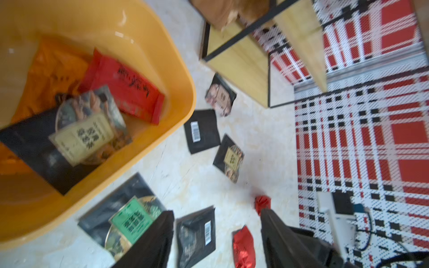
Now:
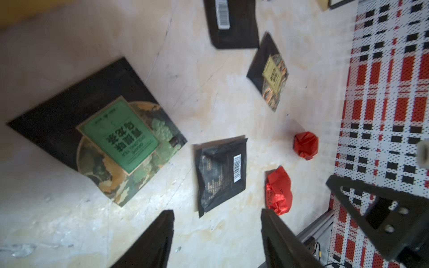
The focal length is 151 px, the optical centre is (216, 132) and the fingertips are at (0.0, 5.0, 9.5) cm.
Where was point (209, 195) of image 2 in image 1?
[186, 257]
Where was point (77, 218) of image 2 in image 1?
out of view
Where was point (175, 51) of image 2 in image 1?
[167, 161]
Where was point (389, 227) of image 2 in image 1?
out of view
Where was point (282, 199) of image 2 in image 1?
[246, 256]
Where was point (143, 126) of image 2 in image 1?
[144, 212]
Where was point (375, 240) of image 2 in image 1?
out of view
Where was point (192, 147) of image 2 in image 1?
[175, 220]
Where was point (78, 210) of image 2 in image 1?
out of view
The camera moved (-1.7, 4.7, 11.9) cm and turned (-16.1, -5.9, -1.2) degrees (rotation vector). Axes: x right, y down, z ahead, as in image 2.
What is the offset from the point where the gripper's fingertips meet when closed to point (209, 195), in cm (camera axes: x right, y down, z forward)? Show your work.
Same point in image 1: (186, 257)
Lens distortion: small
With the camera's turn undone = (186, 257) rotated by (16.1, 5.9, 1.2) degrees = (204, 196)
Shift in x = 204 − 209 = -5 px, too small to triangulate
Depth by eye ≈ 19.5 cm
Right of the camera ≈ -0.8 cm
Down from the camera ≈ 7.6 cm
Offset = (right, down, depth) − fingertips = (-0.8, 7.6, 19.5) − (0.0, 5.0, 9.5) = (-0.8, 2.6, 10.0) cm
Would closing now pinch that exact spot? no
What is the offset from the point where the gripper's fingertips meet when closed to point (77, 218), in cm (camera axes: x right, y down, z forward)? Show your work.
Same point in image 1: out of view, so can't triangulate
Depth by eye ≈ 11.8 cm
Right of the camera ≈ -10.9 cm
Down from the camera ≈ 6.3 cm
Offset = (right, down, depth) − fingertips = (-10.9, 6.3, 11.8) − (0.0, 5.0, 9.5) = (-10.9, 1.3, 2.3) cm
Would closing now pinch that exact spot? no
